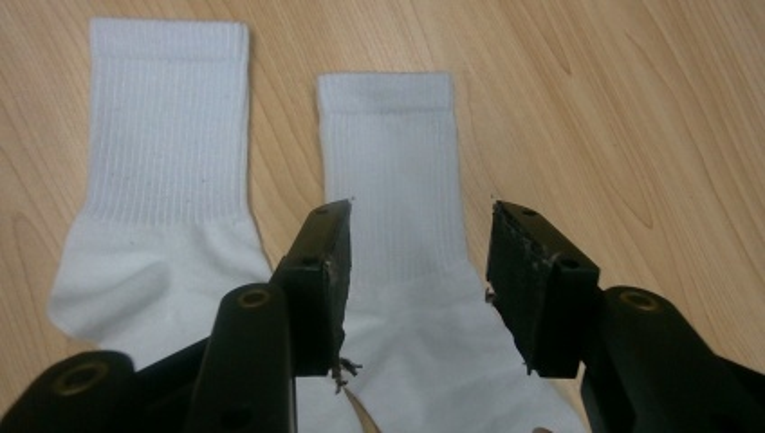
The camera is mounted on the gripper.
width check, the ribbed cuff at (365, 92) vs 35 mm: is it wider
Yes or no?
No

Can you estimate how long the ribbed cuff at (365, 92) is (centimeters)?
7.1

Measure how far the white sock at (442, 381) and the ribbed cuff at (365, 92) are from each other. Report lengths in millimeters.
150

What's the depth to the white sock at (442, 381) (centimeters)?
19.4

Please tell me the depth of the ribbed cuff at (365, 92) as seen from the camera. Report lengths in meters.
0.199

